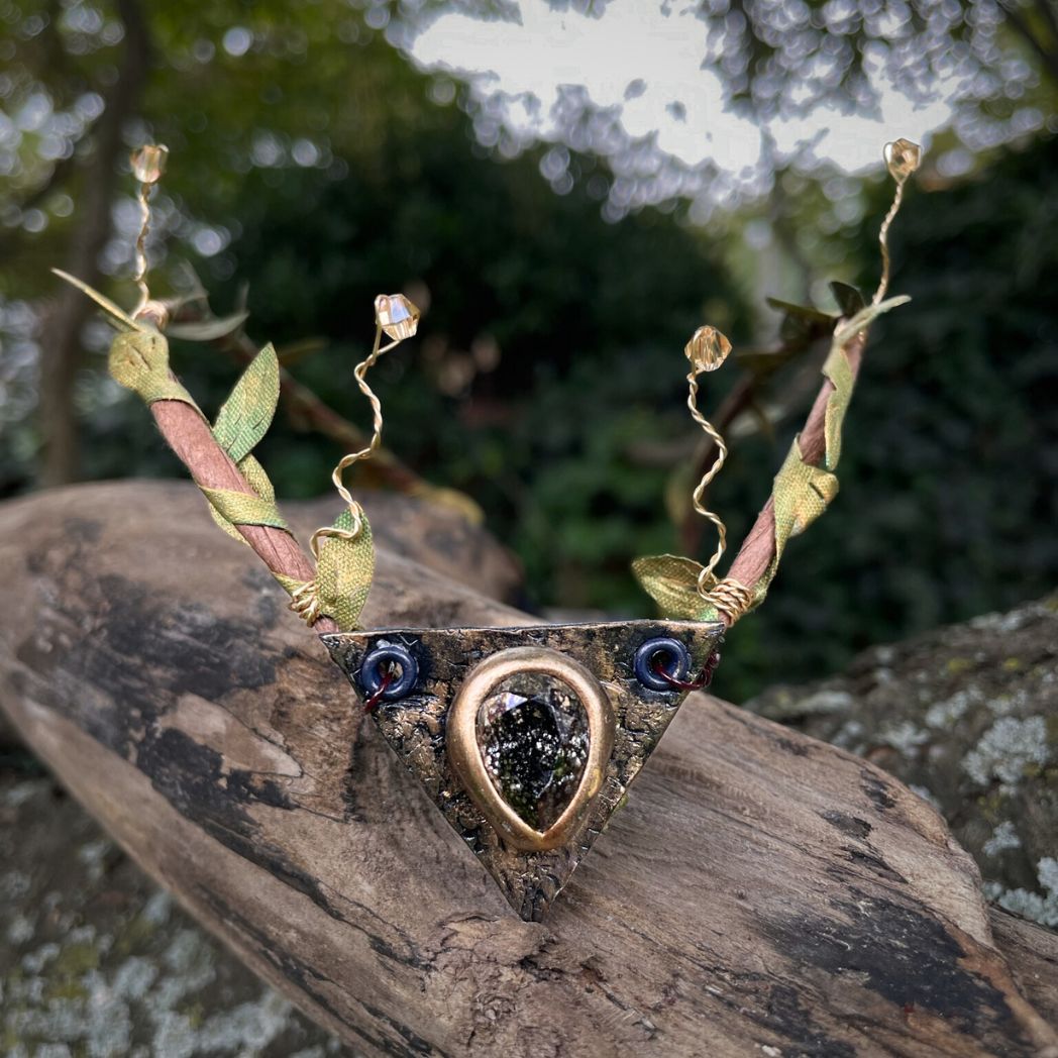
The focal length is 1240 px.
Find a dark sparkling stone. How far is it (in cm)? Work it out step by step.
Location: (534, 744)
Opposite edges: (526, 674), (545, 829)
Span in pixels = √((545 - 526)² + (829 - 674)²) = 156 px
True span ≈ 2.1 cm
Distance = focal length · true span / span in pixels = 1240 · 2.1 / 156 = 16.7 cm
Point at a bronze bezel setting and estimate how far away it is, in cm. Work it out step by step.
Location: (477, 765)
Opposite edges: (527, 646), (531, 850)
Span in pixels = √((531 - 527)² + (850 - 646)²) = 204 px
True span ≈ 2.7 cm
Distance = focal length · true span / span in pixels = 1240 · 2.7 / 204 = 16.4 cm
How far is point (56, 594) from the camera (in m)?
0.245
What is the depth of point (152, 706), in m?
0.211
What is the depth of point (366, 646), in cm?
17.0
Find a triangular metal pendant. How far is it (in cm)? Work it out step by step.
Location: (526, 729)
Opposite edges: (387, 735), (675, 713)
Span in pixels = √((675 - 387)² + (735 - 713)²) = 289 px
True span ≈ 4.0 cm
Distance = focal length · true span / span in pixels = 1240 · 4.0 / 289 = 17.2 cm
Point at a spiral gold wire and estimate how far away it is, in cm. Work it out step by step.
Location: (358, 454)
Opposite edges: (318, 557), (380, 323)
Span in pixels = √((380 - 318)² + (557 - 323)²) = 242 px
True span ≈ 3.4 cm
Distance = focal length · true span / span in pixels = 1240 · 3.4 / 242 = 17.4 cm
